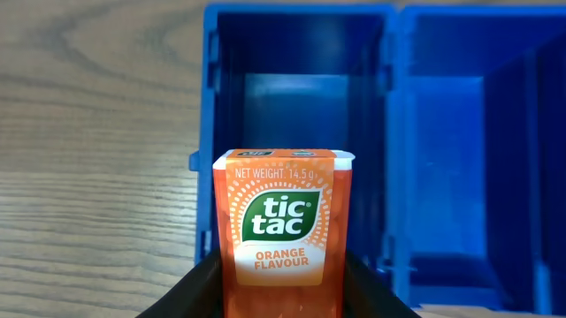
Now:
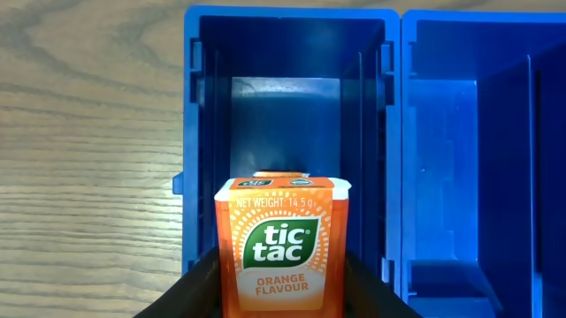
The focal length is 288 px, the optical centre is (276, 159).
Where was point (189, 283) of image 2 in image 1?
on the gripper
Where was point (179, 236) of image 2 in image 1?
[193, 222]
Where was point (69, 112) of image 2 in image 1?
[97, 106]
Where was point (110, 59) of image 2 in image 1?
[135, 59]
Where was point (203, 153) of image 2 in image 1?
[218, 135]
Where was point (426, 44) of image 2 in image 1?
[425, 40]
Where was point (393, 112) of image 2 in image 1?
[392, 98]
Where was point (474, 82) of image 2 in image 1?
[476, 80]
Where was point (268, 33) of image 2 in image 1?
[278, 29]
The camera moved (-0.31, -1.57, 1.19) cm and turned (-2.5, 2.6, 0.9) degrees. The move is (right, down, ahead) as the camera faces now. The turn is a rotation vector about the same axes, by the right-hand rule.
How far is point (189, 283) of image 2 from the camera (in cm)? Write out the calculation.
Match in image 1: it moves with the camera, so can't triangulate
Estimated depth ≈ 7.2 cm
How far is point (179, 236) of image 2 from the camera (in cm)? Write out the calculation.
Match in image 1: (193, 222)
Lens distortion: small
Corrected for the turn = (193, 222) rotated by (2.5, -2.6, -0.9) degrees = (180, 211)
Parallax in y = 211 − 236 = -25 px
Pixels from centre = 211 − 159 = 52 px
Depth = (focal length × move down − pixels from centre × move ahead) ÷ parallax = (288 × (-1.57) − 52 × 1.19) ÷ (-25) = (-452.16 − 61.88) ÷ (-25) = -514.04 ÷ (-25) = 20.6 cm
